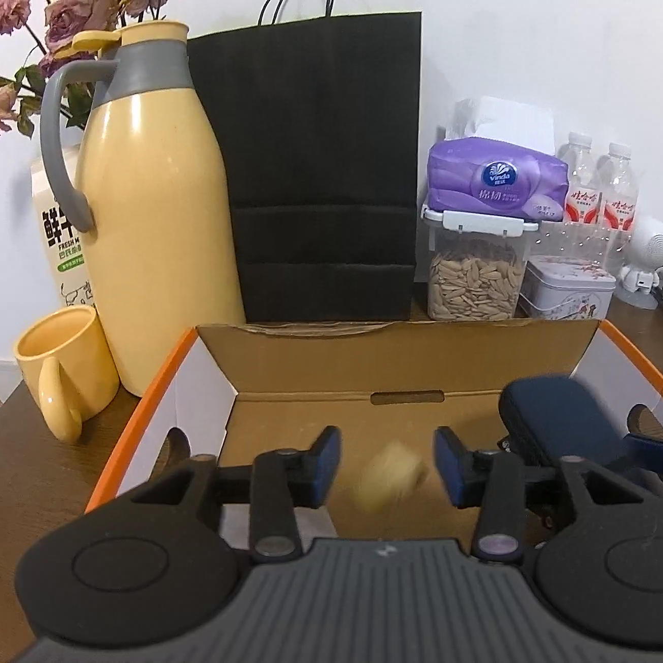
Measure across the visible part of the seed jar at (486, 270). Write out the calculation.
Real size ≈ 9.8 cm
Edge pixels: (430, 263), (523, 275)
Size in pixels = sqrt((523 - 430)^2 + (275 - 263)^2) = 94 px
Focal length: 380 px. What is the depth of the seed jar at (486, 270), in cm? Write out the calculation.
Depth = focal length * real size / size in pixels = 380 * 9.8 / 94 = 39.6 cm
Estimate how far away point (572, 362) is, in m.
0.299
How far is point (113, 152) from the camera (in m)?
0.186
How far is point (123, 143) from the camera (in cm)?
18.8
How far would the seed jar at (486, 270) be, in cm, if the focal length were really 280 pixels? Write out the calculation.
Depth = focal length * real size / size in pixels = 280 * 9.8 / 94 = 29.2 cm
